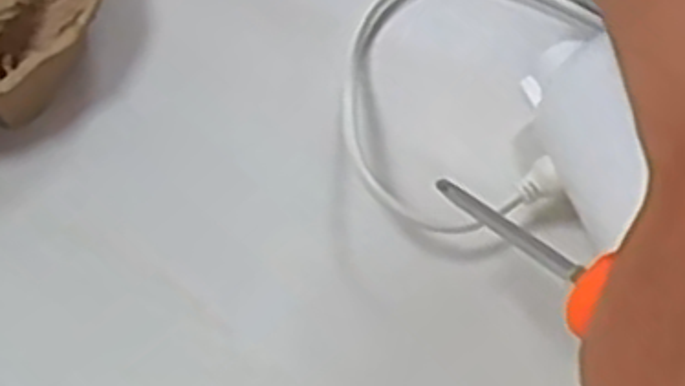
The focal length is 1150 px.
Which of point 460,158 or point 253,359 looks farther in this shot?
point 460,158

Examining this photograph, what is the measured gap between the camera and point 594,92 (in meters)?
0.470

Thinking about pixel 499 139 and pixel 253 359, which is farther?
pixel 499 139

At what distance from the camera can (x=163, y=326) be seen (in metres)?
0.466

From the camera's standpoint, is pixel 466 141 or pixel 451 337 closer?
pixel 451 337

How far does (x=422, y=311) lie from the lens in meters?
0.472

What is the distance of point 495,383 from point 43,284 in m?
0.186

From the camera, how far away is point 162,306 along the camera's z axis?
472 mm

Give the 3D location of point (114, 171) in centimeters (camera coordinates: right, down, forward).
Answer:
(-10.0, -1.0, 50.1)

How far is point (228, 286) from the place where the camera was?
0.479 meters

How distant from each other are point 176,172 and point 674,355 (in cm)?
27.5

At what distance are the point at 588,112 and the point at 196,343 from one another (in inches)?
7.20

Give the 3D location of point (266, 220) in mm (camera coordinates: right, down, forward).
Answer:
(-33, 12, 499)

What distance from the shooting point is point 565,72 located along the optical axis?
0.478 m

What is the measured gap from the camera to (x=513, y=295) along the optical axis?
0.472 metres

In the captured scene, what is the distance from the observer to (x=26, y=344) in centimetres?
45.2

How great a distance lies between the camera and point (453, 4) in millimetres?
550

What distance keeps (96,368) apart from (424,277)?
0.138 metres

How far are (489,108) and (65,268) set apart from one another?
0.198m

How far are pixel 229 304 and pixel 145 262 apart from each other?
0.040 meters

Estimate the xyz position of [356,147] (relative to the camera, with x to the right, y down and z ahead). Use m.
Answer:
(0.006, -0.020, 0.513)
